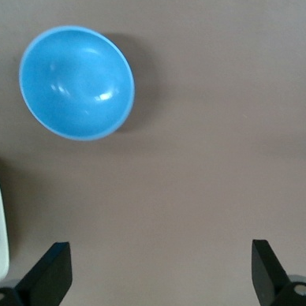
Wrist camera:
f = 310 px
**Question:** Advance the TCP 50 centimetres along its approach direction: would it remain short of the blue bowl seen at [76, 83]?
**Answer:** nope

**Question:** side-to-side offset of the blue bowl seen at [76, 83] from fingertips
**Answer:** It comes to 5.1 inches to the left.

